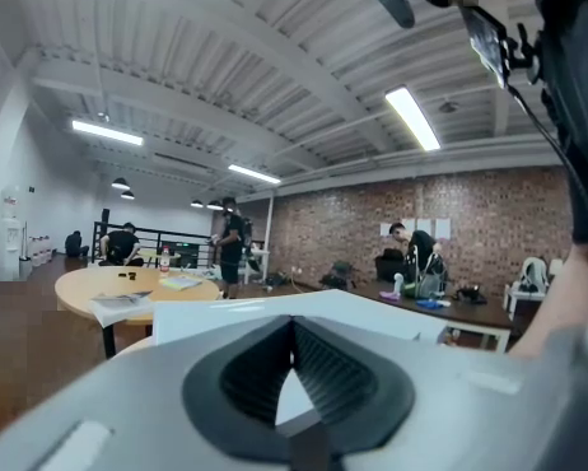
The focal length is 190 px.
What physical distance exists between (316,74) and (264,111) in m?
1.165

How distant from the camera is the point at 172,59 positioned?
4.606ft

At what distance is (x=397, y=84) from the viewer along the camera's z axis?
5.428ft

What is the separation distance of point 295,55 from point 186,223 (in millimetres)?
4533

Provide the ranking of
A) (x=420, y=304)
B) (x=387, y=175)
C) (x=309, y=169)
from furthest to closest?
(x=309, y=169) → (x=387, y=175) → (x=420, y=304)

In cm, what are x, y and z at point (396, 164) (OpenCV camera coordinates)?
(176.8, -119.4, 297.8)

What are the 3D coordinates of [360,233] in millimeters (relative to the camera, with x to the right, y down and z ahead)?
(1233, -29, 3468)

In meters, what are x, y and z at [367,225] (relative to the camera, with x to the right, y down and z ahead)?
(1.328, -0.165, 3.386)

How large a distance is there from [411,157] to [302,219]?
105.64 inches

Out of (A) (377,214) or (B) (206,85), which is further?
(A) (377,214)

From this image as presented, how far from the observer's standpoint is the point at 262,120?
2.700 meters

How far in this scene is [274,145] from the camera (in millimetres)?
3083

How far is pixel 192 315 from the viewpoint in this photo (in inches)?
10.50

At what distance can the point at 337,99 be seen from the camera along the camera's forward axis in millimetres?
1779

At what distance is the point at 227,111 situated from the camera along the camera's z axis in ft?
8.005

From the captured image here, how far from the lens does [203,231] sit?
4900mm

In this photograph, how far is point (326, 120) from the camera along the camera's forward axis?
2.592 metres

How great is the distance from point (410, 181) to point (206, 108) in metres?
3.344

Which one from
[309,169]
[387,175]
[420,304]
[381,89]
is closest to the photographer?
[420,304]

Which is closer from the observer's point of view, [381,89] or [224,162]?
[381,89]

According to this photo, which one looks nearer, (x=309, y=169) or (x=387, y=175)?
(x=387, y=175)

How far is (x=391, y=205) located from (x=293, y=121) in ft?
6.980

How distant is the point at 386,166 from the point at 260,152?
8.258 feet
